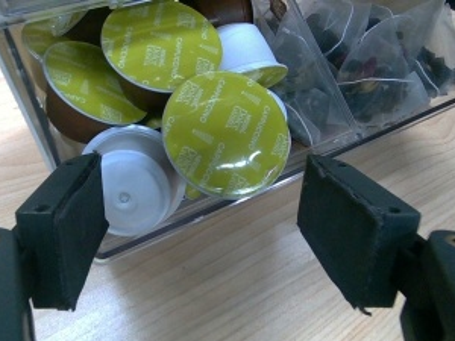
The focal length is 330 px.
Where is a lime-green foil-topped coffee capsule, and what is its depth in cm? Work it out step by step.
Position in the image: (225, 132)
Edges: (225, 71), (225, 197)
Size in the image = 197 - 71 = 126 px
Real size ≈ 5.2 cm
Depth = focal length · real size / size in the image = 330 · 5.2 / 126 = 13.6 cm
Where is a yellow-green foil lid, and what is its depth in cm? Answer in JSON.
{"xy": [161, 40], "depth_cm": 14.1}
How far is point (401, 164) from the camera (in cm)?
24.1
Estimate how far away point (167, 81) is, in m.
0.134
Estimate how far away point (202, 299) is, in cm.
18.2
